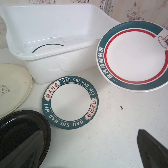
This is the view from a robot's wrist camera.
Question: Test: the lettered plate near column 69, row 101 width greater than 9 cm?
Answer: yes

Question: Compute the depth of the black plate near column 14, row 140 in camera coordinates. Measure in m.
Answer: 0.241 m

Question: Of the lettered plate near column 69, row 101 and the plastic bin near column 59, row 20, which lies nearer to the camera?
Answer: the lettered plate

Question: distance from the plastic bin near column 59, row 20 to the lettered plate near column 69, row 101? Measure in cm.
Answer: 40.1 cm

